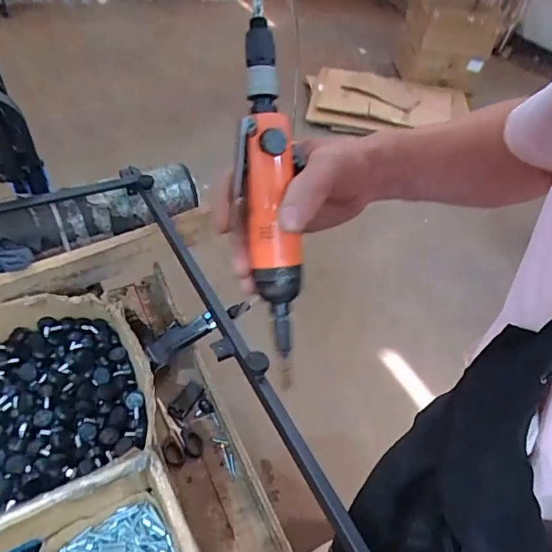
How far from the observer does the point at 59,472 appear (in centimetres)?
61.0

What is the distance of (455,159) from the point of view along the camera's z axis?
41.3 centimetres

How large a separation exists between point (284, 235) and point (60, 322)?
1.974 ft

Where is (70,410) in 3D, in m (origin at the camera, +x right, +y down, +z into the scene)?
(-0.318, 0.209, 0.716)

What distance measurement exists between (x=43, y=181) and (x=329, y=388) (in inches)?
48.64

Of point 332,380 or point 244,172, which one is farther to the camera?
point 332,380

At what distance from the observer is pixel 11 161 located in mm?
855

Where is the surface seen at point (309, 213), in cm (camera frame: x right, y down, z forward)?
(2.4, -4.5, 33.4)

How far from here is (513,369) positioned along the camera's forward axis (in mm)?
320

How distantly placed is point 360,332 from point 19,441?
4.096 ft

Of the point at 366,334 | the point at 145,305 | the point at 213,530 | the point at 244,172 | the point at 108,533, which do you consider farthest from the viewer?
the point at 366,334

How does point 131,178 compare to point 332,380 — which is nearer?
point 131,178

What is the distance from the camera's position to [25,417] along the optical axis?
697 millimetres

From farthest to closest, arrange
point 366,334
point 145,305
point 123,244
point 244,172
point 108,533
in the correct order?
point 366,334 > point 145,305 > point 123,244 > point 108,533 > point 244,172

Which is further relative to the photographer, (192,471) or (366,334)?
(366,334)

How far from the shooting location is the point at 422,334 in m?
1.74

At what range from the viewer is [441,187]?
43.7 cm

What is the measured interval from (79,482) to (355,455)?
1.44 m

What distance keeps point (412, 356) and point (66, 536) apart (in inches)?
56.06

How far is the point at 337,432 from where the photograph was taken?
5.831 ft

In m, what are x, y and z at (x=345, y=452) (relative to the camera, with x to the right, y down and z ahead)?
(0.267, 0.681, 1.783)

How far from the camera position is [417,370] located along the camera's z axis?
1796 mm

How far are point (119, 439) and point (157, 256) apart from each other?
45.0 centimetres
